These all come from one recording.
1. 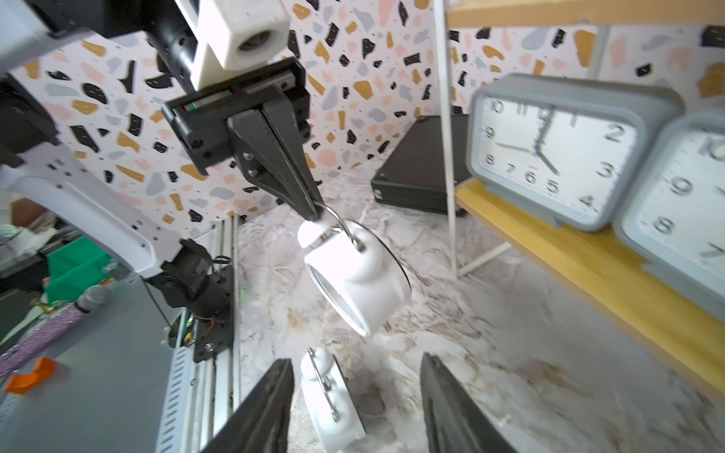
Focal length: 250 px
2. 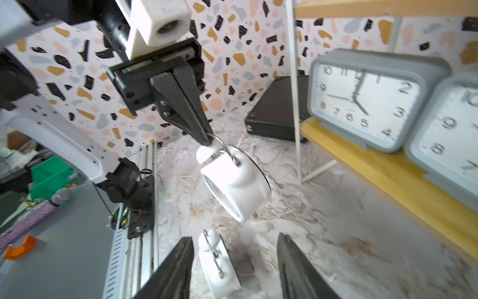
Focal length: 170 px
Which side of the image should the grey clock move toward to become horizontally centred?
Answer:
Left
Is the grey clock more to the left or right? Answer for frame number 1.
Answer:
Right
